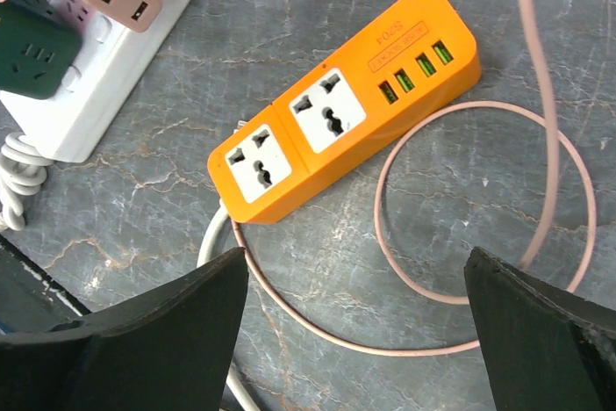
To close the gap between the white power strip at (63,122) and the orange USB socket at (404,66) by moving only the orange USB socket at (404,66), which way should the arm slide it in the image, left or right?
Left.
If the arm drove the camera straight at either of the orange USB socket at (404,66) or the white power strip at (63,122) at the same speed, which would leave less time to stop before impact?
The orange USB socket.
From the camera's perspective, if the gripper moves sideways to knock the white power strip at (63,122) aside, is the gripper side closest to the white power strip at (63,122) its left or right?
Left.
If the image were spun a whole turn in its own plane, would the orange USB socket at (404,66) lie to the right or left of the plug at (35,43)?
Right.
